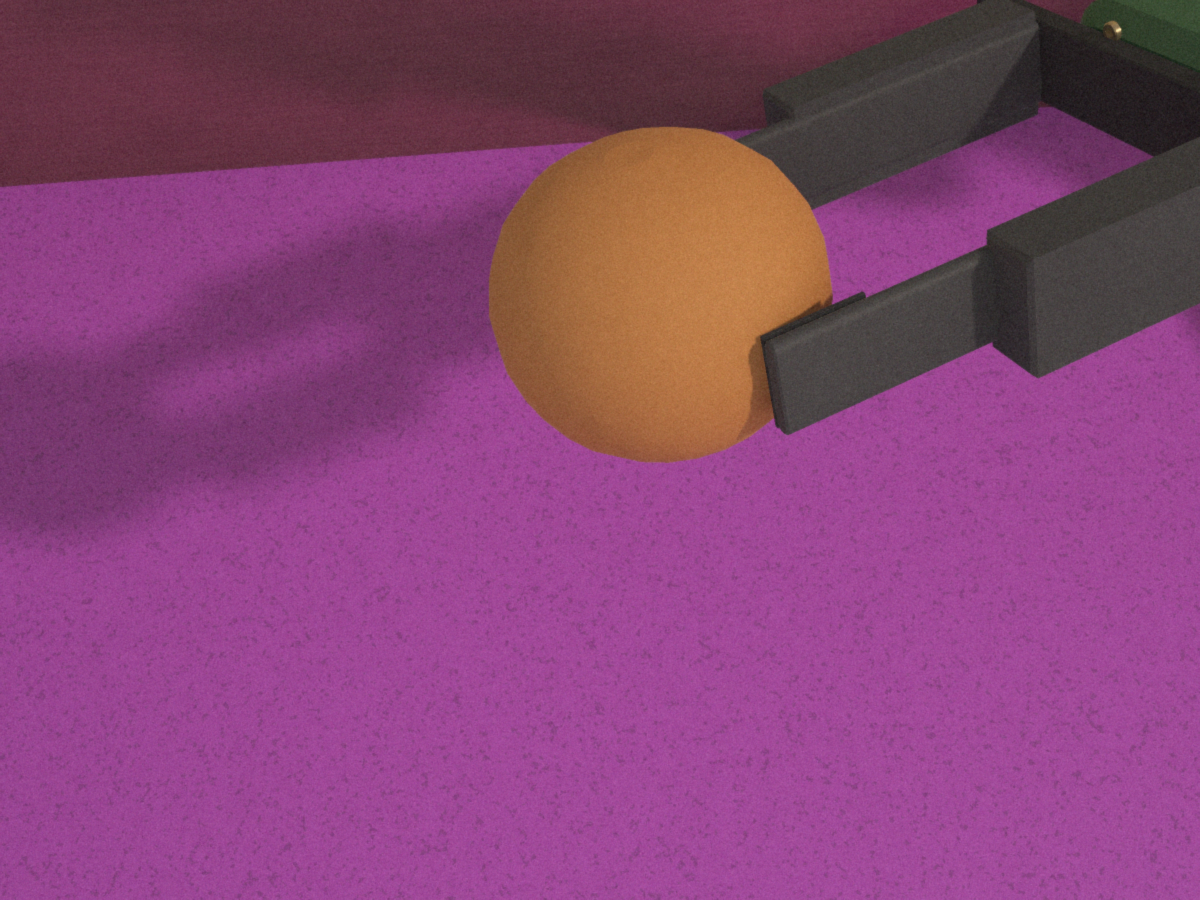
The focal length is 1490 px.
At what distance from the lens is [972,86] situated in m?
0.360

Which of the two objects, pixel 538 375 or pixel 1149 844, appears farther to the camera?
pixel 1149 844

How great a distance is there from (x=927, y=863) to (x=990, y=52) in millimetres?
272

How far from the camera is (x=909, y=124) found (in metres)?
0.358

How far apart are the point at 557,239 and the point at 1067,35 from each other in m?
0.149

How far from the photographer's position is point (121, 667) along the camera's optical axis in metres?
0.534

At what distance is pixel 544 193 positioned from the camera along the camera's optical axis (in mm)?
292

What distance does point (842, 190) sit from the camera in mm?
361

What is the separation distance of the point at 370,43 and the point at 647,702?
28.0 centimetres

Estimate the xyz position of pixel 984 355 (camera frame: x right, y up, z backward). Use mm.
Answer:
(154, 38, -597)

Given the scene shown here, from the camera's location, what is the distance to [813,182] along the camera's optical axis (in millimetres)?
355

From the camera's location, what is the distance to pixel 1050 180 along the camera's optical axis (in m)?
0.641

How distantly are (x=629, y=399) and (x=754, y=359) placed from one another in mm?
25

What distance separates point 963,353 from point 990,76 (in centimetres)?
9.9

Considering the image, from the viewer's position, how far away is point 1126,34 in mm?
342

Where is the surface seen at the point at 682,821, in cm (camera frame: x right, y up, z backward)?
(2.8, -12.6, -50.5)

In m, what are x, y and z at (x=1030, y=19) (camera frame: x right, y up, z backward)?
(0.104, 0.104, -0.358)

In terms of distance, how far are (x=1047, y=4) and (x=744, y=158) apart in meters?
0.374

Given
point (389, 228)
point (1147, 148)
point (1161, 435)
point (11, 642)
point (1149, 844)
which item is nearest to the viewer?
point (1147, 148)

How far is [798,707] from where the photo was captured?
0.524m

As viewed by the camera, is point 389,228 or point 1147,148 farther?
point 389,228

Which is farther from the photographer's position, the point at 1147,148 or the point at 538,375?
the point at 1147,148

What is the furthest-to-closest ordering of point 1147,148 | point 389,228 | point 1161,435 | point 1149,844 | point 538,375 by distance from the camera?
point 389,228 > point 1161,435 > point 1149,844 > point 1147,148 > point 538,375
